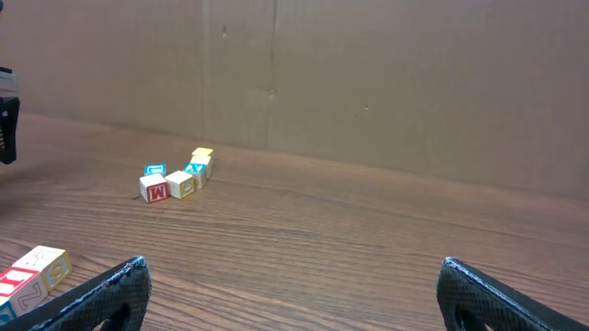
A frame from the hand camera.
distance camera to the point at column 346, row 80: 56.5 cm
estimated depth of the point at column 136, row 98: 67.5 cm
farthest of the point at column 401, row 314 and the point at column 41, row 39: the point at column 41, row 39
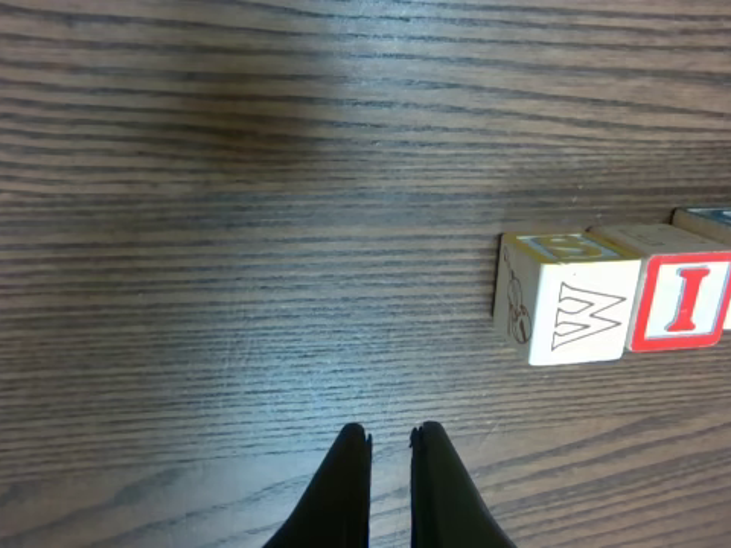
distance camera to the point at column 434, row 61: 13.2 cm
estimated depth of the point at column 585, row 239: 14.5 cm
